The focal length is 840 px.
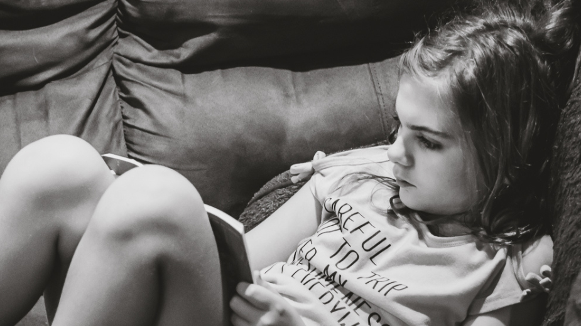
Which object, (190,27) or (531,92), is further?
(190,27)

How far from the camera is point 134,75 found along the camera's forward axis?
58.1 inches

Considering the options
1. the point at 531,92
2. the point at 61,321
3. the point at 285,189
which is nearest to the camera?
the point at 61,321

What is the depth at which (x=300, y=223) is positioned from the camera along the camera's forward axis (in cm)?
127

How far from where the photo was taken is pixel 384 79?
1485 mm

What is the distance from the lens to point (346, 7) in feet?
4.71

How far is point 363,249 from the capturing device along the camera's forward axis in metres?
1.15

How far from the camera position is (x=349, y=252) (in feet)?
3.78

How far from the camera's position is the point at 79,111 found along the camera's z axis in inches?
57.5

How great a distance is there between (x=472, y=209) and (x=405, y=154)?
117 mm

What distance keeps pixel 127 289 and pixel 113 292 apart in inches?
0.6

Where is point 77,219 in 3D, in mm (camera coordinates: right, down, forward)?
(-269, 71, 1045)

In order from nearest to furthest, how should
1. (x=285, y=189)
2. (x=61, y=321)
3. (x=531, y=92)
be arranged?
(x=61, y=321) < (x=531, y=92) < (x=285, y=189)

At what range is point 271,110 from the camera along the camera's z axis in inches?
56.8

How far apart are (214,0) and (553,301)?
29.0 inches

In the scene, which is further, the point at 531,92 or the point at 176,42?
the point at 176,42

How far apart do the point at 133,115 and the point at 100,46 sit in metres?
0.15

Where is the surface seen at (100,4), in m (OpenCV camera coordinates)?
(-0.34, -0.28, 1.48)

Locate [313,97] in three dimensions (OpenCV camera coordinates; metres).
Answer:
(0.04, -0.11, 1.46)

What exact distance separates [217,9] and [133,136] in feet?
0.88

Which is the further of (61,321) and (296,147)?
(296,147)

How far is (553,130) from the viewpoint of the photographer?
1.16 meters

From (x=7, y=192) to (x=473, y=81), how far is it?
0.61 metres
